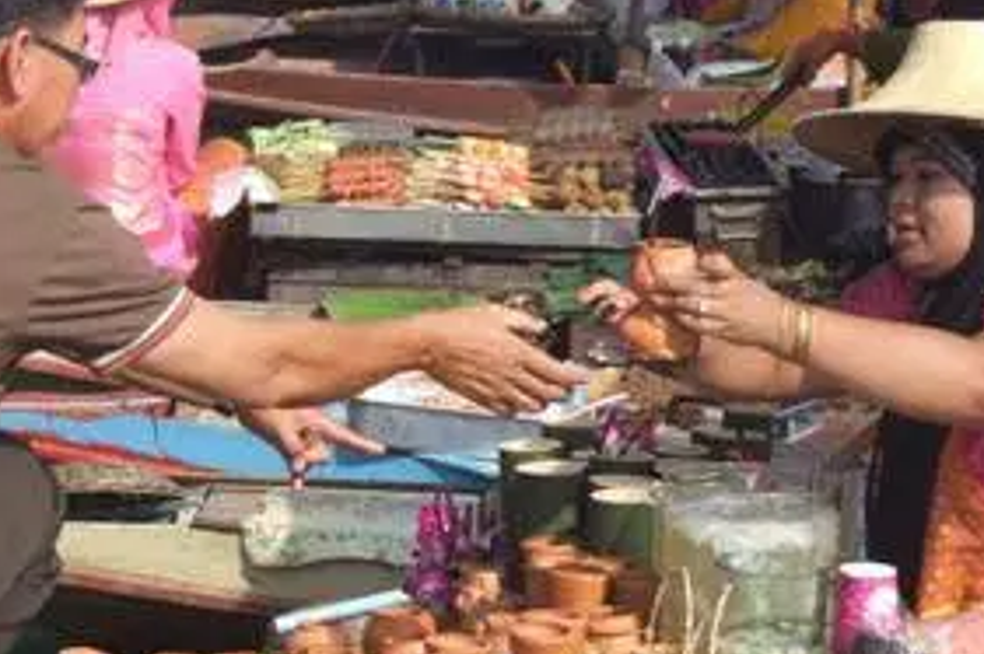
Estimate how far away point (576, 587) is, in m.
4.891
